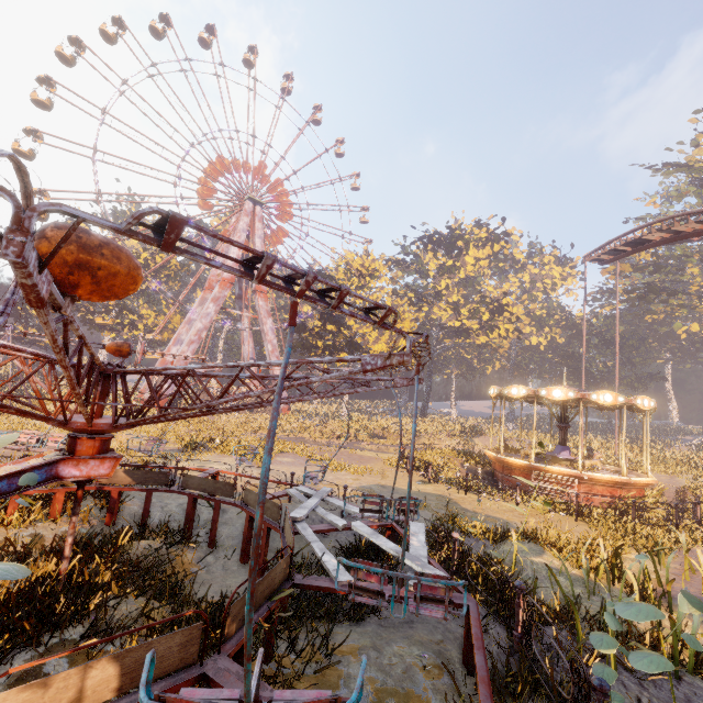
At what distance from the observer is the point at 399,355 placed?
3.16 meters

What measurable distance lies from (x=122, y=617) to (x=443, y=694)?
4385mm

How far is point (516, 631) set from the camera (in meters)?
5.46

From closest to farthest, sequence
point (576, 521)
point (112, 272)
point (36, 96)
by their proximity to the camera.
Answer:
point (112, 272), point (576, 521), point (36, 96)

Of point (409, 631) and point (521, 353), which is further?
point (521, 353)

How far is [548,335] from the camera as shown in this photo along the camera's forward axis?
6506 cm

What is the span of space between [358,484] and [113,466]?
10.8m

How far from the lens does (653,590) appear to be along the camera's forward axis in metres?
8.18

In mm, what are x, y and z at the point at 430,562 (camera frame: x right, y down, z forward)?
(1376, 3706, 6160)

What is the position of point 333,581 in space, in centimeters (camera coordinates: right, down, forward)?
(-26, 334, 510)

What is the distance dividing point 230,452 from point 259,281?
55.8 feet

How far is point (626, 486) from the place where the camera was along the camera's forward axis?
15812 millimetres

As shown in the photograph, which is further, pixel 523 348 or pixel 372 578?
pixel 523 348

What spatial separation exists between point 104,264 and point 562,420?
73.1ft

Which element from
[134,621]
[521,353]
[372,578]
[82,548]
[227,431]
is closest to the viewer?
[372,578]

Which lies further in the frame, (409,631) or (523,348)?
(523,348)

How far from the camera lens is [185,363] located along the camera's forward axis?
36.7 m

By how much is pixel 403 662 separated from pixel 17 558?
21.2ft

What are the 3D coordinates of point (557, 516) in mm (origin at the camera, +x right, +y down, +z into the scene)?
(7814, 6272, 13336)

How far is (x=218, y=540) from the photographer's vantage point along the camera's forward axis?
8.61 m

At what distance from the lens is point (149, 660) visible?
7.02 ft

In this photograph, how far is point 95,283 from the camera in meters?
2.08

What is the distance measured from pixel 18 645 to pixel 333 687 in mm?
3604
